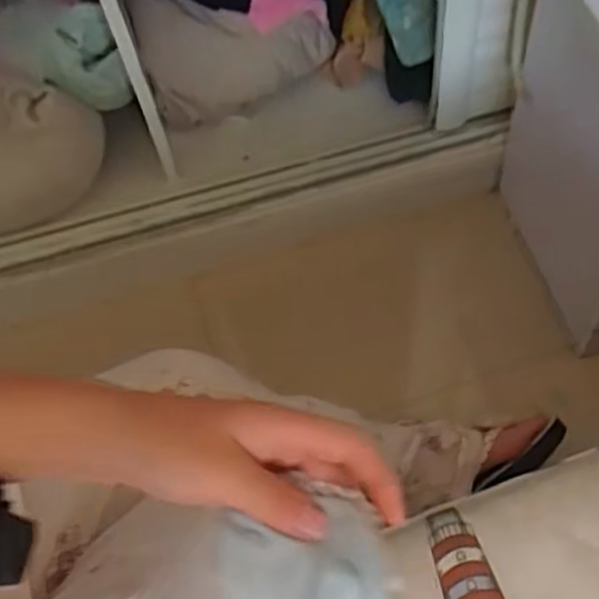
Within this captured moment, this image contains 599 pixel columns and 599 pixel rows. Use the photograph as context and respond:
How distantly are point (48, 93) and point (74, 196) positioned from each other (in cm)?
13.0

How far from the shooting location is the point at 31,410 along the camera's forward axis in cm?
34.3

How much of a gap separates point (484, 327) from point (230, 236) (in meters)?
0.494

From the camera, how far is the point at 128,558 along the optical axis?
1.476 ft

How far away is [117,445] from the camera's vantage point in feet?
1.112

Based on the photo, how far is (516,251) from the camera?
3.979ft

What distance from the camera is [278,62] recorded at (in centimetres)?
106.9

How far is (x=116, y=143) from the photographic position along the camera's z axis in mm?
1053

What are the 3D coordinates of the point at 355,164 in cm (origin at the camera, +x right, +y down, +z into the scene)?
(8.3, -19.0, 109.4)

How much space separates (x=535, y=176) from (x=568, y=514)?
26.69 inches

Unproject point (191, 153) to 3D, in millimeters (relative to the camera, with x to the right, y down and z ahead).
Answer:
(-145, -204, 1114)

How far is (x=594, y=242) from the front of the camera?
1091mm

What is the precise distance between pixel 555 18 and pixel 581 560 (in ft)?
2.118

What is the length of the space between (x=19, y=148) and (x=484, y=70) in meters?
0.596

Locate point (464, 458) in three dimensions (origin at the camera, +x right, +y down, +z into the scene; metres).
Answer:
(0.194, 0.184, 0.876)

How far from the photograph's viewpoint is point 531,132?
1039 mm

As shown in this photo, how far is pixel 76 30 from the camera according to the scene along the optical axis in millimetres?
956
